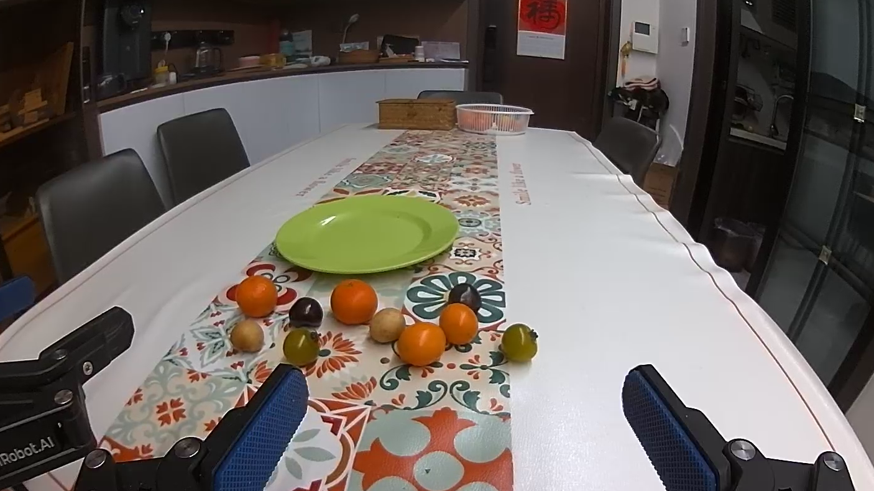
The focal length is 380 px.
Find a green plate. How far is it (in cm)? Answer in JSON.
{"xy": [361, 232], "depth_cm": 46.3}
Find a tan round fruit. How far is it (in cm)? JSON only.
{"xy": [389, 322], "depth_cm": 28.5}
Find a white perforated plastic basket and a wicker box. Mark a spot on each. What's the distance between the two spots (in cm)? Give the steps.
White perforated plastic basket: pixel (478, 117), depth: about 118.7 cm
Wicker box: pixel (413, 115), depth: about 121.2 cm
Offset in the image plane: about 21.7 cm
Depth offset = 121.2 - 118.7 = 2.5 cm
Distance = sqrt(offset in the image plane^2 + depth offset^2) = sqrt(21.7^2 + 2.5^2) = 21.8 cm
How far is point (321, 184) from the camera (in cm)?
66.6
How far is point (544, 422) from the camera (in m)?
0.228
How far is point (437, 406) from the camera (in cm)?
23.9
